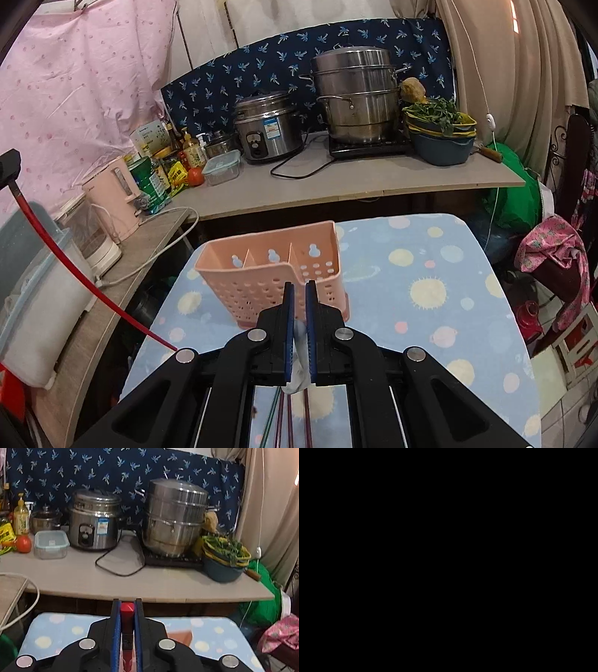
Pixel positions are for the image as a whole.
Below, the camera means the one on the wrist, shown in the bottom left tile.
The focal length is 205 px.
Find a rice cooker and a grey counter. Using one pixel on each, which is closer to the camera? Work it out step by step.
Rice cooker: at (95, 522), depth ~ 87.3 cm
Grey counter: at (160, 581), depth ~ 79.1 cm
Comparison: 79.1 < 87.3
Closer to the camera: grey counter
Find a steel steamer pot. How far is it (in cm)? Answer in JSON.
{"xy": [175, 518], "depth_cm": 81.1}
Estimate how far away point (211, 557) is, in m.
0.825
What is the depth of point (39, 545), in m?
0.794
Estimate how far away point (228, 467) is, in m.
1.064
